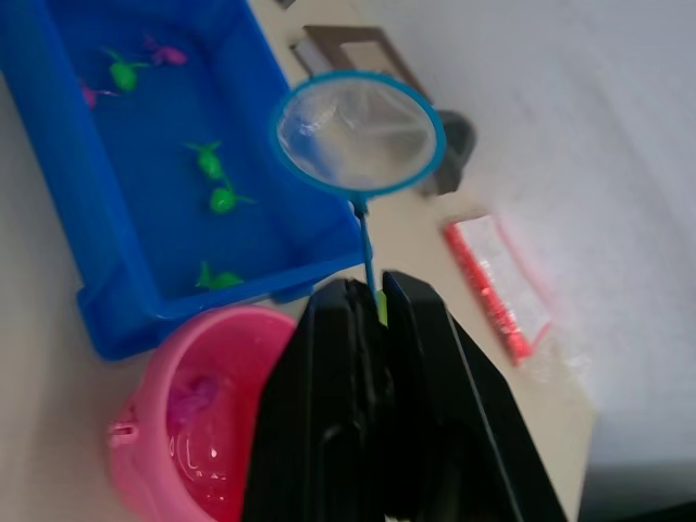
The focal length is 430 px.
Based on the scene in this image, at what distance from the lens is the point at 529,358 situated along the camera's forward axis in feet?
1.88

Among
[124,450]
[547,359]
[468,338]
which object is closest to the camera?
[468,338]

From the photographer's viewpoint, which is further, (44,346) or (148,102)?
(148,102)

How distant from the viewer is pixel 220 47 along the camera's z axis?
37.0 cm

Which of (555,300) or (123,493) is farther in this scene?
(555,300)

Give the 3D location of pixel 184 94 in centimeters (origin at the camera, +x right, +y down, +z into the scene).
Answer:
(-13.9, -13.9, 35.7)

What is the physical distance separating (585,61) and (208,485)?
0.67 m

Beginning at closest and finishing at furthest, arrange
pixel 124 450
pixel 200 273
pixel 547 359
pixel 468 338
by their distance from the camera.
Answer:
1. pixel 468 338
2. pixel 124 450
3. pixel 200 273
4. pixel 547 359

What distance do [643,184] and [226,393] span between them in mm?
617

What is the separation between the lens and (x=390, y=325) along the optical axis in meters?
0.08

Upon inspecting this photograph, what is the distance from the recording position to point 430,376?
0.201ft

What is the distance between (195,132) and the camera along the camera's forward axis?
348 mm

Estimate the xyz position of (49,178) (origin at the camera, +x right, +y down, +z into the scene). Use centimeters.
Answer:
(-18.3, -4.9, 25.6)

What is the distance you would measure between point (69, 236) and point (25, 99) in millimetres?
91

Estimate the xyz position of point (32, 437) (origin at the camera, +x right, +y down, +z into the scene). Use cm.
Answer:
(-15.3, 8.7, 20.3)

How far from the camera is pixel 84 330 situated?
234mm

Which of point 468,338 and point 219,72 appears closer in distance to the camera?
point 468,338

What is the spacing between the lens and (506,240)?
0.66 meters

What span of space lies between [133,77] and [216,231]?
13.4cm

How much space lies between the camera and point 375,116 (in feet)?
0.60

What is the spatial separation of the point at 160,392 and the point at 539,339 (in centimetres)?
55.2

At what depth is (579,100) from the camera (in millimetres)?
597

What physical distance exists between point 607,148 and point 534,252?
0.18m
